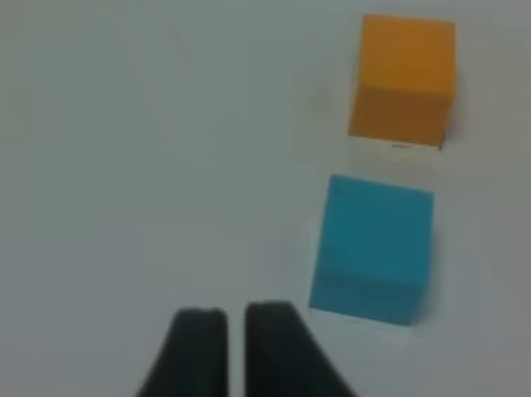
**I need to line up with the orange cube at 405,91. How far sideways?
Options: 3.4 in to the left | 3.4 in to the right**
3.4 in to the right

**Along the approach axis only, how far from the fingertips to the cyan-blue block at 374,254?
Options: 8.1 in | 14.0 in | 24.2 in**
8.1 in

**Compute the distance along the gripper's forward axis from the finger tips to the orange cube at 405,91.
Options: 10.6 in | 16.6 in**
10.6 in

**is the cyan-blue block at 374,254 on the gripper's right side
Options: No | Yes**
Yes

